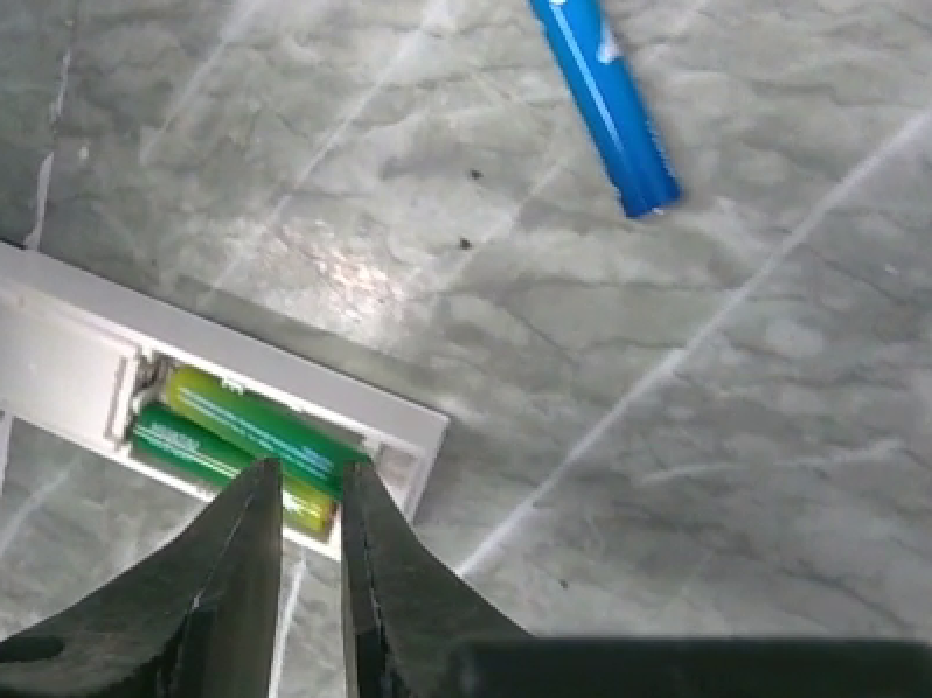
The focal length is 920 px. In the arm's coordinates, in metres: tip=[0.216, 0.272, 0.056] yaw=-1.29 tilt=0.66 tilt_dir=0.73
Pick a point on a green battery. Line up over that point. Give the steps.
Green battery: at (167, 437)
Spot straight below the gripper: (364, 423)
Offset right in the image ≈ -0.040 m
Offset up in the image ≈ -0.005 m
Image right, in the arm's axes = (cos(yaw), sin(yaw)) = (cos(-1.29), sin(-1.29)) = (0.277, -0.961)
Image up, in the arm's axes = (-sin(yaw), cos(yaw)) = (0.961, 0.277)
Move = offset right × image right + offset up × image up = -0.040 × (0.277, -0.961) + (-0.005) × (0.961, 0.277) = (-0.016, 0.037) m
Goal = tip + move = (0.216, 0.272) + (-0.016, 0.037) = (0.200, 0.309) m
Distance to move = √((-0.016)² + 0.037²) = 0.040 m
Lined up already (within 0.02 m)? 0.040 ≥ 0.02, so no
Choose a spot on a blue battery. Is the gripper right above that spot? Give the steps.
Blue battery: at (566, 5)
Spot straight below the gripper: (364, 423)
Offset right in the image ≈ 0.032 m
Offset up in the image ≈ 0.075 m
Image right, in the arm's axes = (cos(yaw), sin(yaw)) = (cos(-1.29), sin(-1.29)) = (0.277, -0.961)
Image up, in the arm's axes = (-sin(yaw), cos(yaw)) = (0.961, 0.277)
Move = offset right × image right + offset up × image up = 0.032 × (0.277, -0.961) + 0.075 × (0.961, 0.277) = (0.081, -0.010) m
Goal = tip + move = (0.216, 0.272) + (0.081, -0.010) = (0.297, 0.262) m
Distance to move = √(0.081² + (-0.010)²) = 0.082 m
Lined up (within 0.02 m)? 0.082 ≥ 0.02, so no
